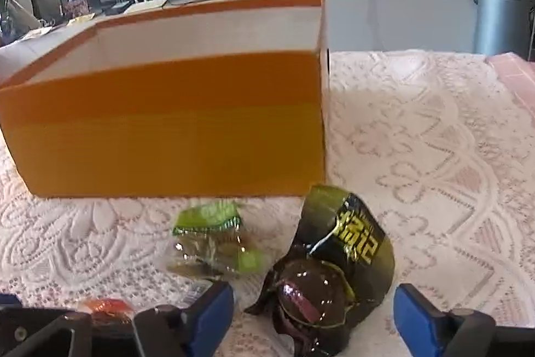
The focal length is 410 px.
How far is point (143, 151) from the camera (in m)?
0.301
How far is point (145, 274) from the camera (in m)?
0.266
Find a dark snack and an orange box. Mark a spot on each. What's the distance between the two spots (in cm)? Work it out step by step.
Dark snack: pixel (333, 275), depth: about 22.5 cm
Orange box: pixel (203, 97), depth: about 27.2 cm
Difference in the image plane: about 14.2 cm
Depth difference = 27.2 - 22.5 = 4.7 cm
Total distance = sqrt(difference in the image plane^2 + depth difference^2) = sqrt(14.2^2 + 4.7^2) = 15.0 cm
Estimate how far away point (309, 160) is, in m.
0.302
